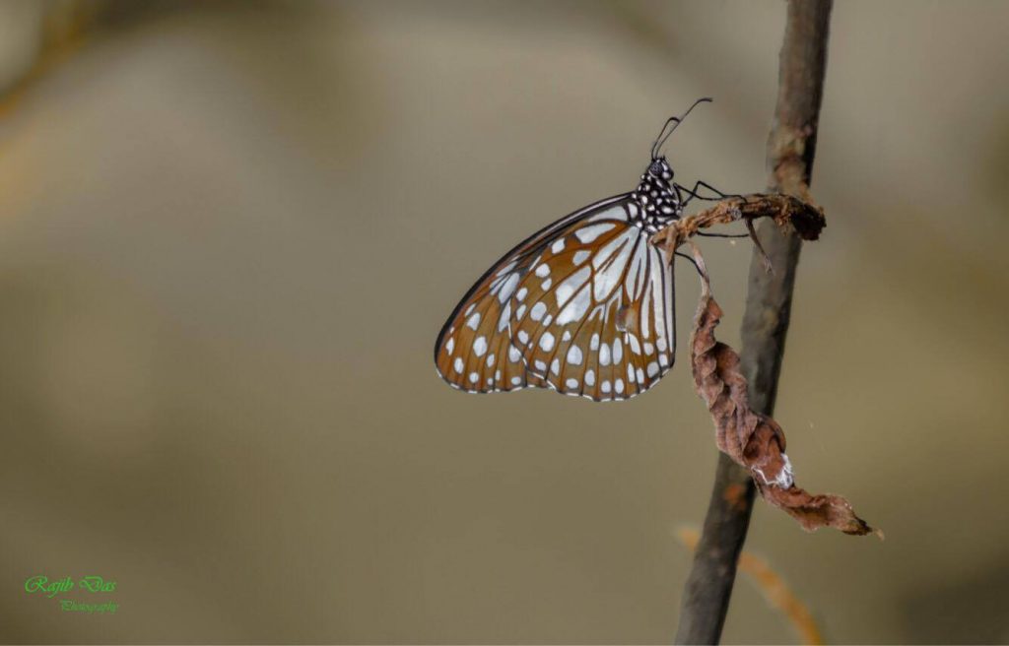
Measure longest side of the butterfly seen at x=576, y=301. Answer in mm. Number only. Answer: 56
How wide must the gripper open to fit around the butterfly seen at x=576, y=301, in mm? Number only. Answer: 34
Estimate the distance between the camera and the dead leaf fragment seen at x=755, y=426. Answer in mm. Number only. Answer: 188
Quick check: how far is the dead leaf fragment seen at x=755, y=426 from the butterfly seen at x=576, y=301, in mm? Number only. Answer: 56
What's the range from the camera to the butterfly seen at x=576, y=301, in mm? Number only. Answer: 235
